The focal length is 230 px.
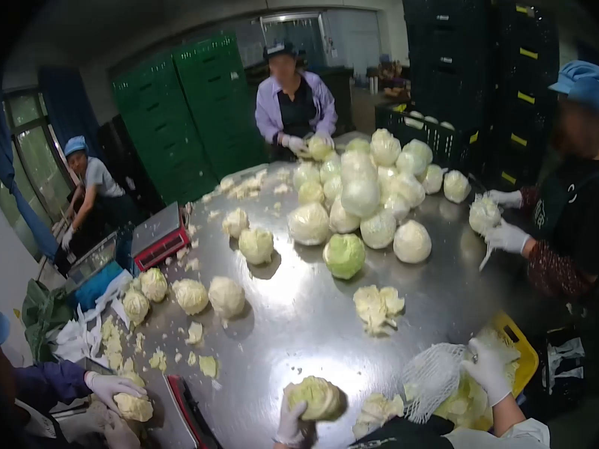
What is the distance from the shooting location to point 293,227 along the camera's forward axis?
772mm

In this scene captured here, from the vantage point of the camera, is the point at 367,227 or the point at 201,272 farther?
the point at 201,272

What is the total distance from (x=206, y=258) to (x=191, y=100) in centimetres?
201.5

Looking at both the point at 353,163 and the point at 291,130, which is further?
the point at 291,130

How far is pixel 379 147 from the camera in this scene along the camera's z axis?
92.1cm

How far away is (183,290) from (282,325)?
1.129ft

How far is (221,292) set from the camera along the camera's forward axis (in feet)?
2.03

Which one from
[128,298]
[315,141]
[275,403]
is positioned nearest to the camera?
[275,403]

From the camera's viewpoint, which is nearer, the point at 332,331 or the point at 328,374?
the point at 328,374

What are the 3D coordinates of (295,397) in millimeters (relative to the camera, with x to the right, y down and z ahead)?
(-15, 345, 366)

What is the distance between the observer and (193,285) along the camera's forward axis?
0.69 m

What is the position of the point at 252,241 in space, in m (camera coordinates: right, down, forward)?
(-0.157, 0.055, 0.755)

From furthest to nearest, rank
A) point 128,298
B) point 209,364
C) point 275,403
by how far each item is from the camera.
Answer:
1. point 128,298
2. point 209,364
3. point 275,403

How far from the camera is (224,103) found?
2.05m

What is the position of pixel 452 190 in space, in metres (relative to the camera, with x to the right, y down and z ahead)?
(0.655, -0.153, 0.830)

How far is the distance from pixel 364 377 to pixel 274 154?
1.35m

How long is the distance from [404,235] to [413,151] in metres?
0.44

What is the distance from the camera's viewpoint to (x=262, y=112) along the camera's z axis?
1368mm

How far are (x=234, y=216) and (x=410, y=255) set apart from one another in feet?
2.16

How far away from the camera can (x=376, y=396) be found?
414mm

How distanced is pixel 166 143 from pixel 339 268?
2.54 meters

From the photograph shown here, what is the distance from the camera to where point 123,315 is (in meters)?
0.83

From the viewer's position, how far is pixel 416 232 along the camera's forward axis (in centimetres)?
62.6
